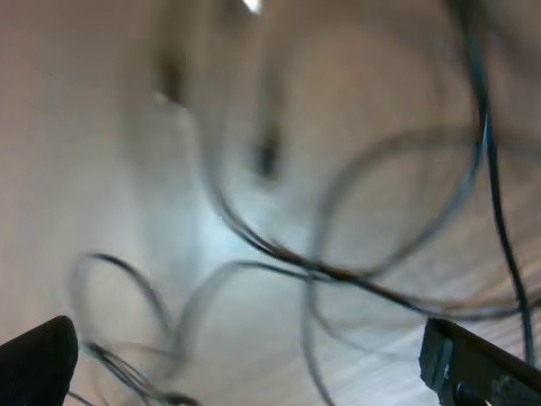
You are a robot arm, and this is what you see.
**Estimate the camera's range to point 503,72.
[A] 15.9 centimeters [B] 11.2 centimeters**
[A] 15.9 centimeters

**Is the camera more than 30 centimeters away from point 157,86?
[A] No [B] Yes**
[A] No

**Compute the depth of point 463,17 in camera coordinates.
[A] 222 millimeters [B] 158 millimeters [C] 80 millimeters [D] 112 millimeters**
[B] 158 millimeters

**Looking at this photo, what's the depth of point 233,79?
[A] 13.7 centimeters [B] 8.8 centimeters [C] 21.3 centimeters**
[C] 21.3 centimeters

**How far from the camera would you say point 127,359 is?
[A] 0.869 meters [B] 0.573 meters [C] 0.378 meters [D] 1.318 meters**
[C] 0.378 meters

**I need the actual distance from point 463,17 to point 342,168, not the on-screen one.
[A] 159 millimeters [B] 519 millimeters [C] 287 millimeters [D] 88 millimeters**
[D] 88 millimeters

